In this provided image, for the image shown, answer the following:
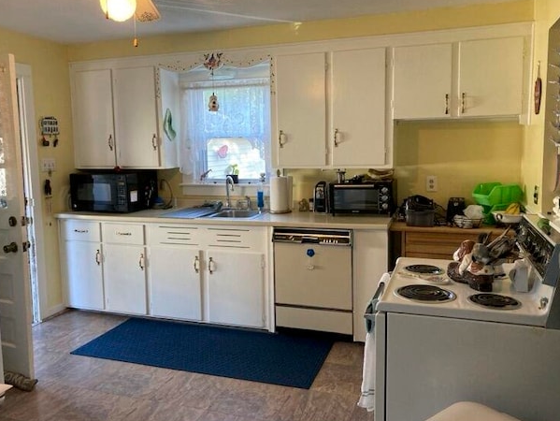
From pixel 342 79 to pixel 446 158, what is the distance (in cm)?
99

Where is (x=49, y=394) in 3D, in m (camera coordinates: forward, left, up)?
(2.80, 1.34, -1.06)

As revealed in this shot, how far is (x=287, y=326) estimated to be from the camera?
353 centimetres

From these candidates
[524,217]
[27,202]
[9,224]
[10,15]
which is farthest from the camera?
[27,202]

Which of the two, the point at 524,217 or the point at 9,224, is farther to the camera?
the point at 9,224

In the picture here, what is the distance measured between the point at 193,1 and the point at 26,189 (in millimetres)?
2068

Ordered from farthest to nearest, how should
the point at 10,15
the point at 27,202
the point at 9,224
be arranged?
the point at 27,202, the point at 10,15, the point at 9,224

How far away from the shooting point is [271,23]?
11.9ft

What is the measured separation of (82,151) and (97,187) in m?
0.49

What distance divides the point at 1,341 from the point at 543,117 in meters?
3.43

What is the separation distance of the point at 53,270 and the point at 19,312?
1363 mm

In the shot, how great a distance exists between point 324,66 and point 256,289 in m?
1.72

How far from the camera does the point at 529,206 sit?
311 centimetres

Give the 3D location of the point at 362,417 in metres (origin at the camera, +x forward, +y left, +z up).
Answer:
(2.51, -0.43, -1.07)

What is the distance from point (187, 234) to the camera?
371 cm

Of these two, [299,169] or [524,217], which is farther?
[299,169]

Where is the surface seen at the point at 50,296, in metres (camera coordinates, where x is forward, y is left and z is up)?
(4.09, 1.95, -0.73)

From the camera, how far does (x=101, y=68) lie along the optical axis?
4124mm

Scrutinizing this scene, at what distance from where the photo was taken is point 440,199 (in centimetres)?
369

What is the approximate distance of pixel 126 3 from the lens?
2.04 meters

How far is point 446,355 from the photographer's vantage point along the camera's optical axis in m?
1.73

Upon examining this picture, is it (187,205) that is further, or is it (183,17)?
(187,205)

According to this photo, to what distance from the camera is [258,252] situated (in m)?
3.55
